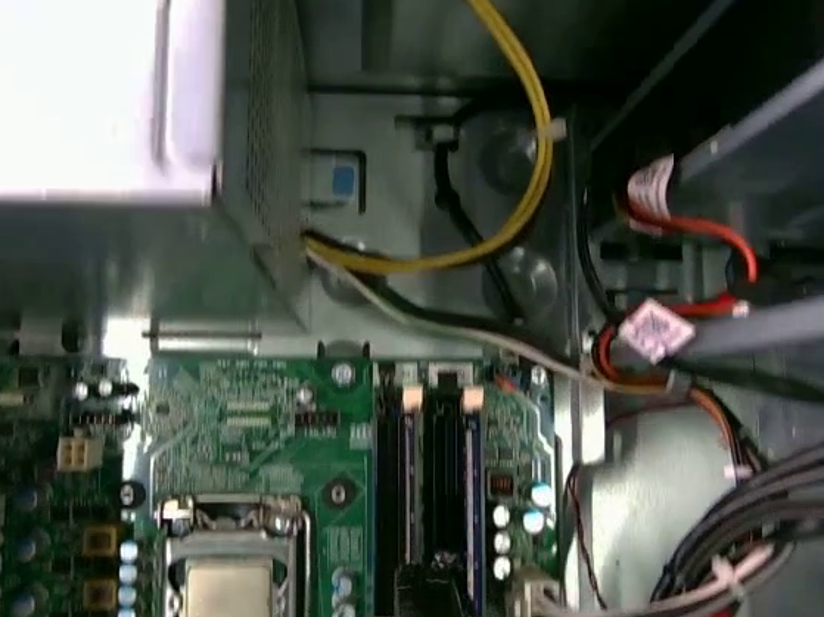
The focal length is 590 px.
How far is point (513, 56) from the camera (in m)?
0.155
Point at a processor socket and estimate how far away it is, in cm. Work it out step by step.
Location: (229, 588)
Opposite edges: (183, 608), (270, 608)
Size in pixels = 270 - 183 = 87 px
Actual size ≈ 3.0 cm
Depth = focal length × actual size / size in pixels = 590 × 3.0 / 87 = 20.3 cm
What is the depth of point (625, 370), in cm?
20.2
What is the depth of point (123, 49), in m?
0.075
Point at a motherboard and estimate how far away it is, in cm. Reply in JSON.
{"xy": [260, 414], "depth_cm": 21.3}
